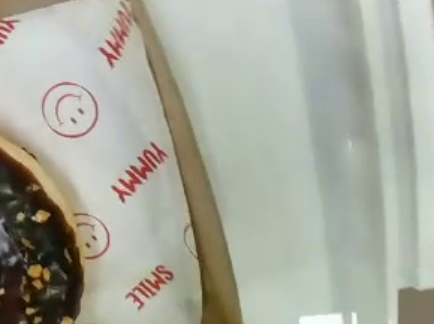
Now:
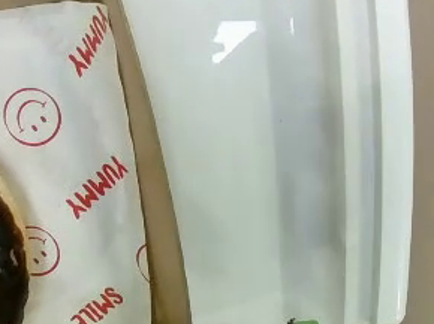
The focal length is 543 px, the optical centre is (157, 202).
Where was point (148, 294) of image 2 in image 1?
[198, 270]
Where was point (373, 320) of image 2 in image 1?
[415, 281]
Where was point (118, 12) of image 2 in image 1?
[141, 8]
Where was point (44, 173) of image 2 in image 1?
[87, 163]
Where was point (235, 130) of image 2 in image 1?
[270, 106]
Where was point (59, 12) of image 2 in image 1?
[84, 8]
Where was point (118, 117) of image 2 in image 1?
[154, 103]
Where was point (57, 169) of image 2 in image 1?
[99, 158]
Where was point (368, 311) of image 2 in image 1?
[410, 270]
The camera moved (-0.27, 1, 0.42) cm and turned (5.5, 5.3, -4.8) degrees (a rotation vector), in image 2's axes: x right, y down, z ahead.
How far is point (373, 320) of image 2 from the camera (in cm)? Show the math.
Same point in image 1: (415, 281)
Lens distortion: too large to triangulate
Depth: about 15.0 cm
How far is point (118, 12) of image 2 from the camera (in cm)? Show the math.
Same point in image 1: (141, 8)
Lens distortion: too large to triangulate
Depth: about 13.6 cm
